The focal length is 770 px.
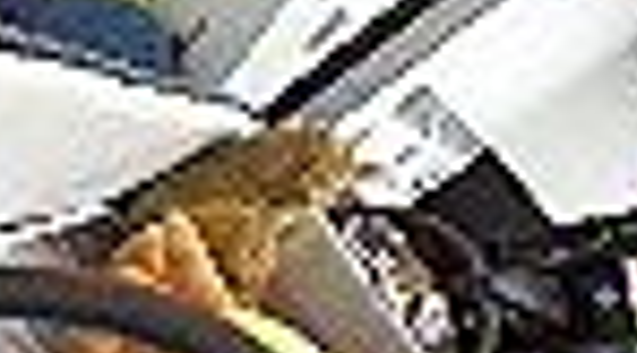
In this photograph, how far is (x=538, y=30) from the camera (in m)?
2.77

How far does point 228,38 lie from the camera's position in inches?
22.74

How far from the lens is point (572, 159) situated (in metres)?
4.22

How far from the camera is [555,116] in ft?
13.94

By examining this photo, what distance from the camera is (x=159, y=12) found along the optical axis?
0.66 m

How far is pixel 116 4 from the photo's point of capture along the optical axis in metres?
0.57

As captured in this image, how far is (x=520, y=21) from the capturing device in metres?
2.55

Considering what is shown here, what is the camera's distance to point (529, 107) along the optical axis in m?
4.13

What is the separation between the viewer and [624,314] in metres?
0.53
